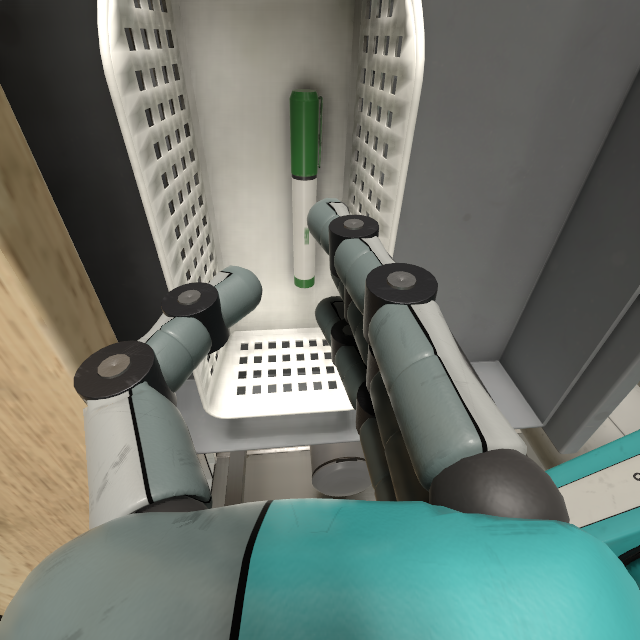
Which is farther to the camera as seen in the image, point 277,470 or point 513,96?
point 277,470

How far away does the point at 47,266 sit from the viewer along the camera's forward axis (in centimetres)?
12.9

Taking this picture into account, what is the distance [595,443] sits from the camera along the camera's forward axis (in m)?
0.438

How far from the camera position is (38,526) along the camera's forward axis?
219 mm

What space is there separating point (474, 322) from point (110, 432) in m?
0.351

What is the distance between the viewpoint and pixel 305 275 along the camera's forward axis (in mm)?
280

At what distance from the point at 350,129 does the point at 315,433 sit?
247 millimetres

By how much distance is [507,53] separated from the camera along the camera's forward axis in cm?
21.8

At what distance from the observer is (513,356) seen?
1.224 feet

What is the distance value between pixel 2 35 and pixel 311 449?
1385 mm

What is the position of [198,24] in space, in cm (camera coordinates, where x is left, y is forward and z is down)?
(6.7, 19.4, -16.2)

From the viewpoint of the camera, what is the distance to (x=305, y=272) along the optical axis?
278 millimetres

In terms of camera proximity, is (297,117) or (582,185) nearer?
(297,117)

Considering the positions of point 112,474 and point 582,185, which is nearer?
point 112,474

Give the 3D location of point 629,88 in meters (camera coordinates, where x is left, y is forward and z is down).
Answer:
(-0.208, 0.237, -0.155)

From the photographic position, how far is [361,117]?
0.213 metres

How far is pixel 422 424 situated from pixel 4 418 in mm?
188

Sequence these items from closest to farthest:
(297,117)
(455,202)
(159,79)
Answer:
1. (159,79)
2. (297,117)
3. (455,202)

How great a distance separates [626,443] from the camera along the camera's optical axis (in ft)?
1.214

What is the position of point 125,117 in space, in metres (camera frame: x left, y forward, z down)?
(0.080, 0.144, -0.083)

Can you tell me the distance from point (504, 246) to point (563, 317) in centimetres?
7.9

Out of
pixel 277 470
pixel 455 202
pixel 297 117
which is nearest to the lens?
pixel 297 117

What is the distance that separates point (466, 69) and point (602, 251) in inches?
6.48
